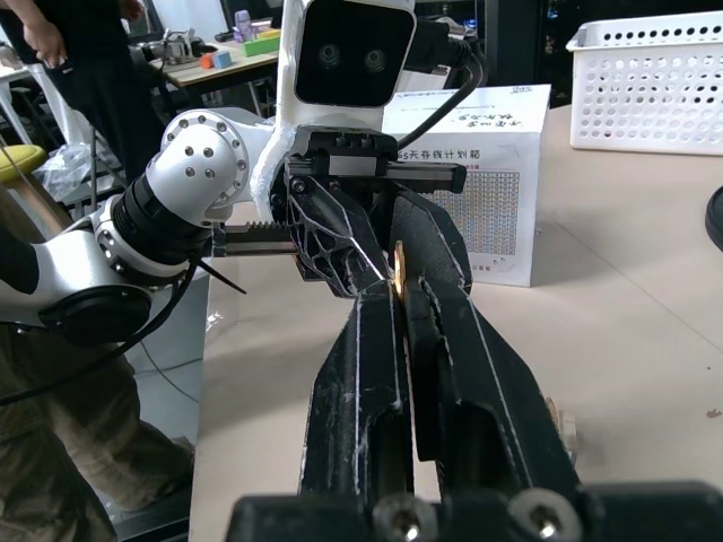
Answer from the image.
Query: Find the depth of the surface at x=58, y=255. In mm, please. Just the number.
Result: 291
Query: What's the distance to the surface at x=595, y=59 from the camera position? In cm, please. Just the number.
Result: 52.1
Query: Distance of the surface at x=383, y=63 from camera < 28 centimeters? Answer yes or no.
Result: yes
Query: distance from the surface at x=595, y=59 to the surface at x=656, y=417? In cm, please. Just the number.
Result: 42.8
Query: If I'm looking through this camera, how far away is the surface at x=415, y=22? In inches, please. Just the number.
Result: 6.3
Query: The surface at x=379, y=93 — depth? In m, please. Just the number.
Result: 0.178
